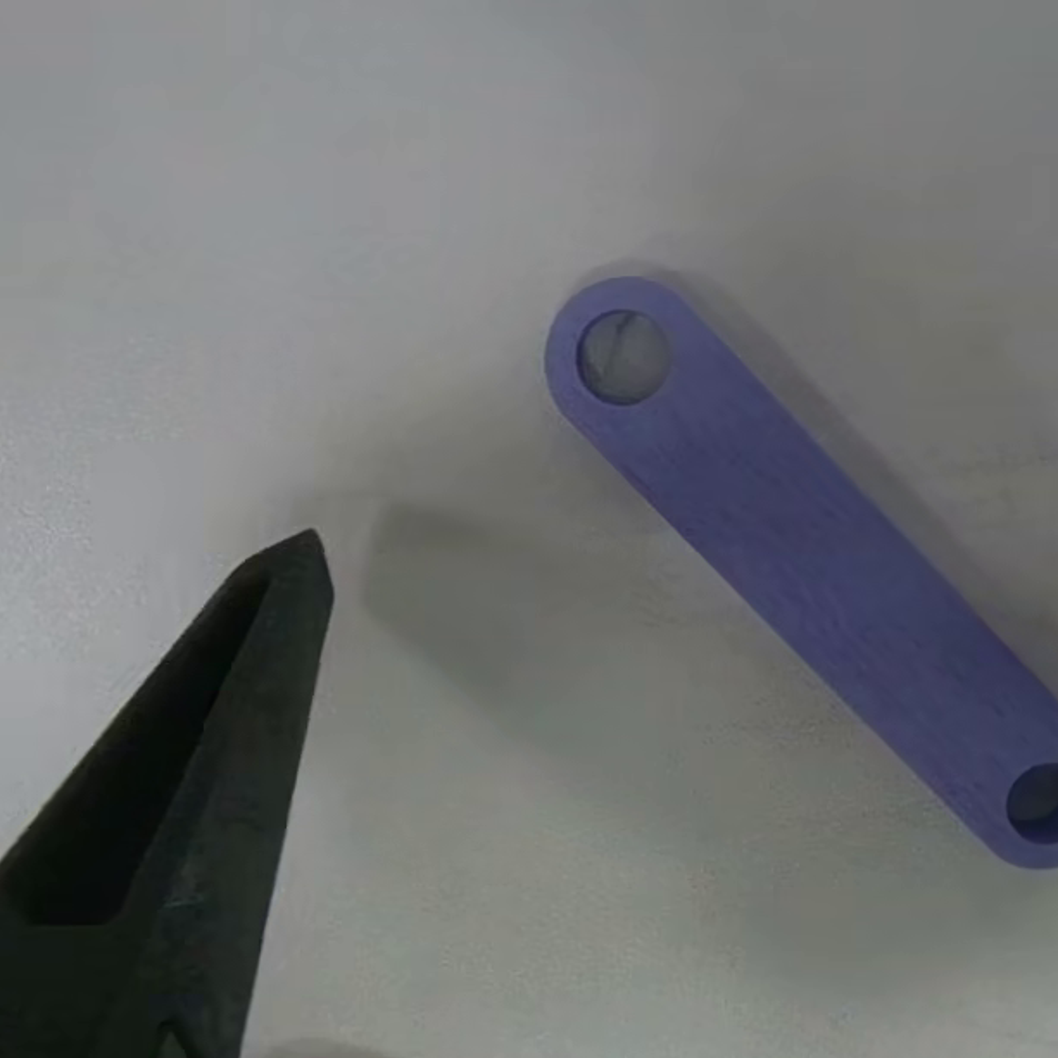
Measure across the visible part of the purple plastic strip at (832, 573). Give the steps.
True size ≈ 1.8 cm
Endpoints: (774, 629), (888, 520)
Size in the image = √((888 - 774)² + (629 - 520)²) = 158 px
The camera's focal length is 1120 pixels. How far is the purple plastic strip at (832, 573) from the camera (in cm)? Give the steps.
Depth = focal length × true size / size in the image = 1120 × 1.8 / 158 = 12.8 cm
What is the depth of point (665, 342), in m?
0.13
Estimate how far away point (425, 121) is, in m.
0.12
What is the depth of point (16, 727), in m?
0.14
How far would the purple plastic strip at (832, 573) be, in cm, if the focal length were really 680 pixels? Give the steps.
Depth = focal length × true size / size in the image = 680 × 1.8 / 158 = 7.7 cm
